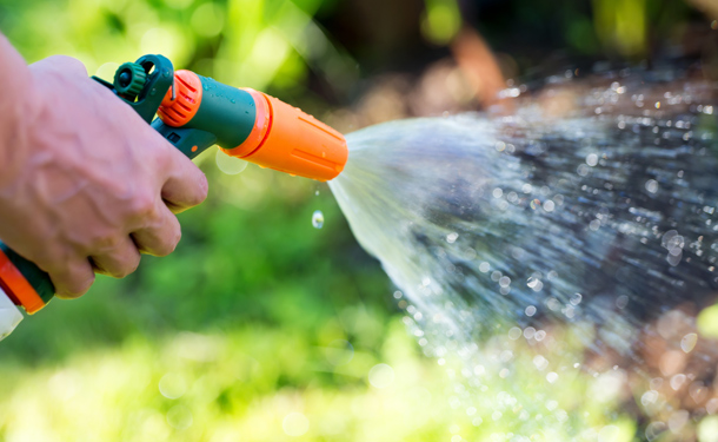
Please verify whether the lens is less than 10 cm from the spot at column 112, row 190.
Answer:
no
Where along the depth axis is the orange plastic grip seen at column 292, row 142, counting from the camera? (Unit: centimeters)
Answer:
35.8 cm
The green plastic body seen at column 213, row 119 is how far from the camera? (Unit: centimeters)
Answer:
33.5 cm
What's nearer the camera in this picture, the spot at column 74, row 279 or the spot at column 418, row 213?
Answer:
the spot at column 74, row 279
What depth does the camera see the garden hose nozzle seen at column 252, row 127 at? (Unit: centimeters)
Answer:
34.6 cm
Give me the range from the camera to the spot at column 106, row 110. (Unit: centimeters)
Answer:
30.3 cm
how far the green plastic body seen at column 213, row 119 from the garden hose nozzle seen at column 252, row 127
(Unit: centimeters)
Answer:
2.0 cm
